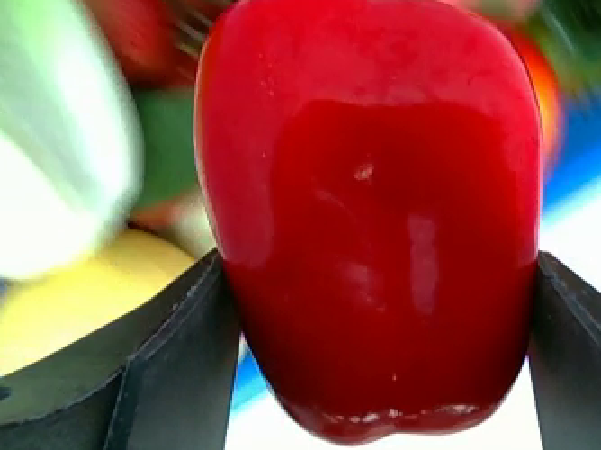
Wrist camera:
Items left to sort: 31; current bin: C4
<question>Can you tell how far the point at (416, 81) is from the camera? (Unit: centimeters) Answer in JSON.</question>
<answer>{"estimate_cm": 10.7}</answer>
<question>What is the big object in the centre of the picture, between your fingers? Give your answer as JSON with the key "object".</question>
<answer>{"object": "glossy red pepper"}</answer>
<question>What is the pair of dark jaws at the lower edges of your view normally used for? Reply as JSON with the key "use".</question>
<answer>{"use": "gripping and holding objects"}</answer>
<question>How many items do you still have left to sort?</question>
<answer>31 items</answer>
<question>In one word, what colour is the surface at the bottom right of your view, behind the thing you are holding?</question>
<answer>White</answer>
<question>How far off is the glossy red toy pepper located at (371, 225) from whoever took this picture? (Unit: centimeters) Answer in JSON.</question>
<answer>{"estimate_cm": 11.1}</answer>
